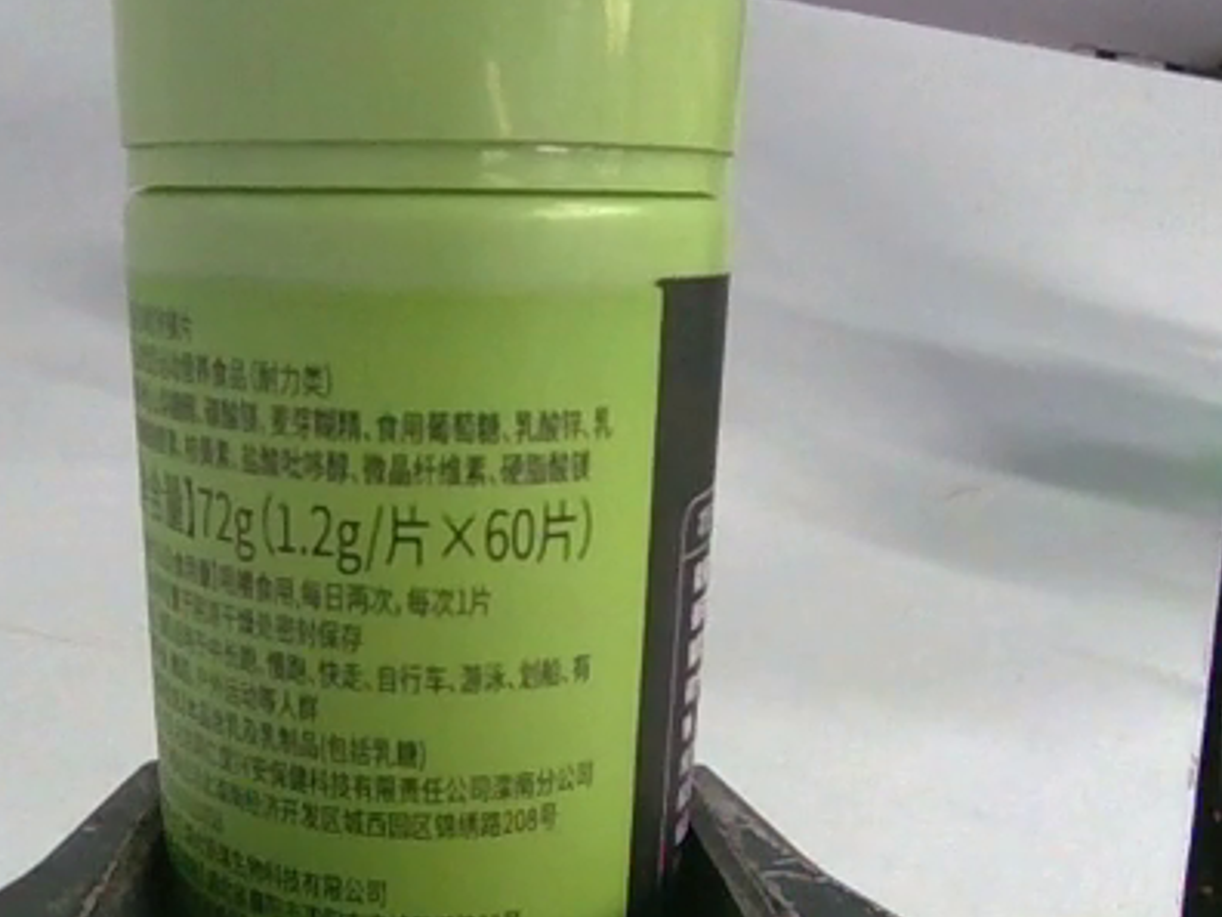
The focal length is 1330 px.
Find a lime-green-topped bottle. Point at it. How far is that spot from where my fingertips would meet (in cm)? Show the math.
Where the fingertips would meet: at (445, 801), depth: about 14.9 cm
Lime-green-topped bottle: at (427, 66), depth: about 8.5 cm
Ahead = object depth - fingertip depth = 8.5 - 14.9 = -6.4 cm
Right of the fingertips: about -0.1 cm
Down from the fingertips: about -5.5 cm
Total distance = sqrt(ahead^2 + right^2 + down^2) = sqrt((-6.4)^2 + (-0.1)^2 + (-5.5)^2) = 8.4 cm
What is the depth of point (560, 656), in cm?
10.1
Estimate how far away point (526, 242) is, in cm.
8.9
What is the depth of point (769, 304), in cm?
47.5
